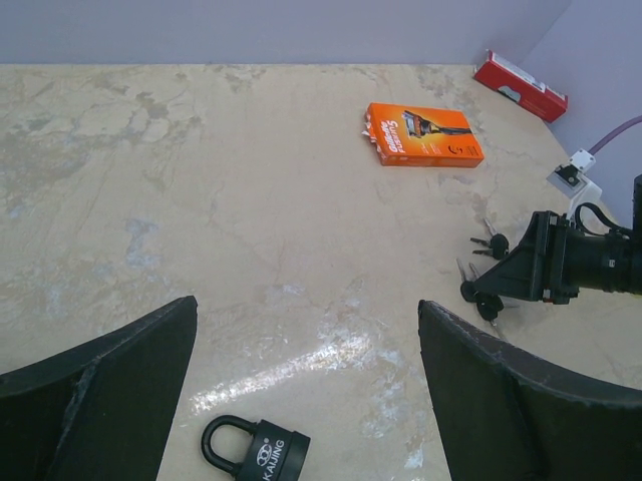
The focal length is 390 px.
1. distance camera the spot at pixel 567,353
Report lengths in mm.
In this image, the depth of the spot at pixel 567,353 is roughly 509mm.
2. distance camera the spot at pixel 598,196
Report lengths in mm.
In this image, the depth of the spot at pixel 598,196 is roughly 439mm.
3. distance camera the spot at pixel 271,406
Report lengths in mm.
In this image, the depth of the spot at pixel 271,406 is roughly 367mm.
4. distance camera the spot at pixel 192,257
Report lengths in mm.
In this image, the depth of the spot at pixel 192,257 is roughly 411mm.
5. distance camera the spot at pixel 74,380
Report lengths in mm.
In this image, the depth of the spot at pixel 74,380 is roughly 76mm.
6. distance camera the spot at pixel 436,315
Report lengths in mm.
In this image, the depth of the spot at pixel 436,315 is roughly 125mm.
